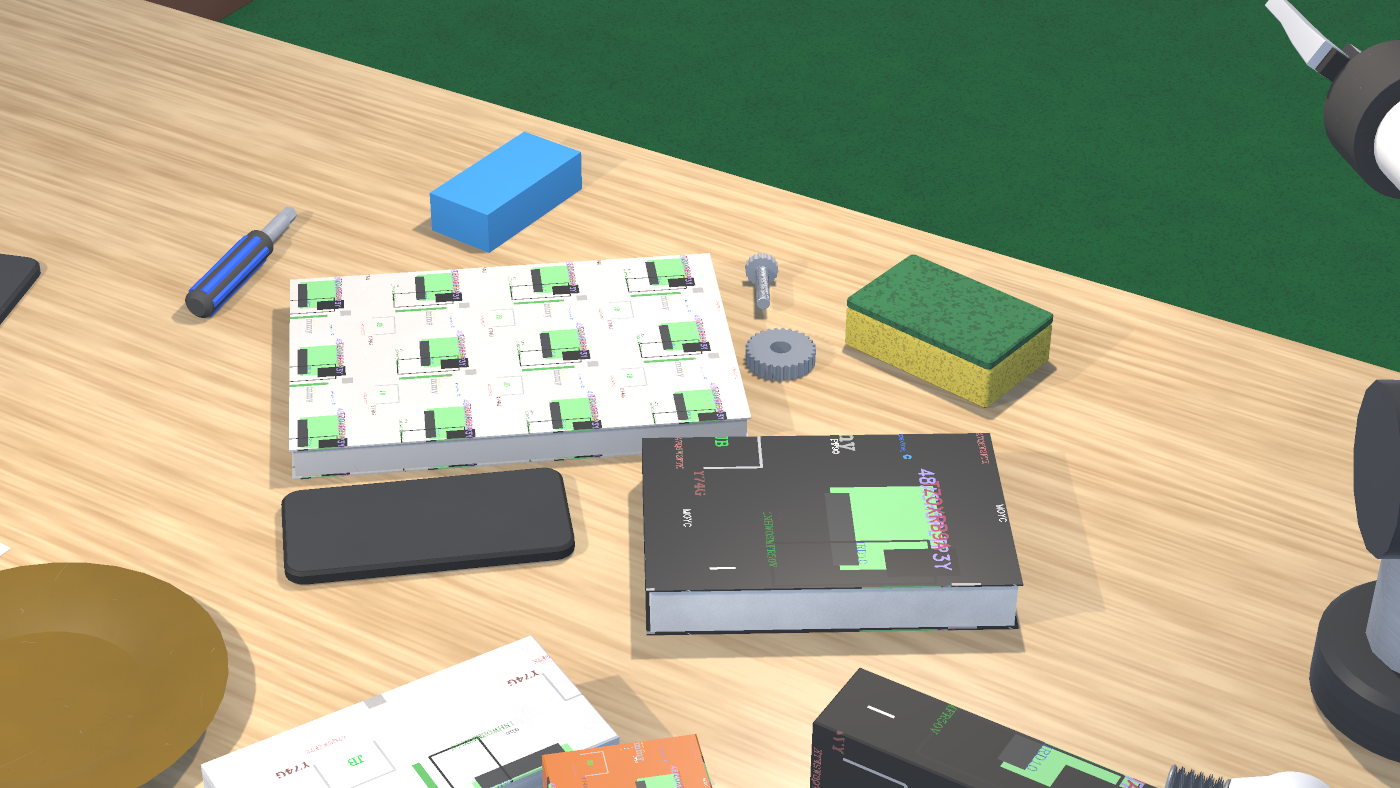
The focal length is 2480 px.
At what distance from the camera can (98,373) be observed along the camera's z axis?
136.9 cm

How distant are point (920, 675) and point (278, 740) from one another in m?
0.303

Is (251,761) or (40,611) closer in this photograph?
(251,761)

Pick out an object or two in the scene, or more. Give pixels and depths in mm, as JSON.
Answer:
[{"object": "book", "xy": [826, 535], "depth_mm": 1212}, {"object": "sponge", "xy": [948, 330], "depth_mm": 1353}]

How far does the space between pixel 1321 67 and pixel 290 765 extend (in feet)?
2.040

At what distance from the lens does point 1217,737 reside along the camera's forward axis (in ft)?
3.733

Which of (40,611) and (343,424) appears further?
(343,424)

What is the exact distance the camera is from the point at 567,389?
1.326m

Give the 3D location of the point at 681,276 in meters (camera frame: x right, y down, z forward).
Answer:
(-0.011, -0.067, 1.419)

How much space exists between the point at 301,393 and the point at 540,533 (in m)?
0.169

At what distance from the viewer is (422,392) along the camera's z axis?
132.3 centimetres

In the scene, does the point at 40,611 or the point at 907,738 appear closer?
the point at 907,738

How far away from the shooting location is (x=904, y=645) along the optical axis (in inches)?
46.78

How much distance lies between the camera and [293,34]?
356.7 centimetres

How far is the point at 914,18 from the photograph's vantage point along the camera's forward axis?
3624mm

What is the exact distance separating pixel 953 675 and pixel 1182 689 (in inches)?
4.22

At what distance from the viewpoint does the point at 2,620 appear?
3.890 feet

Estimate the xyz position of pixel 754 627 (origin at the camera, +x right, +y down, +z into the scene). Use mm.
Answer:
(26, 113, 1194)
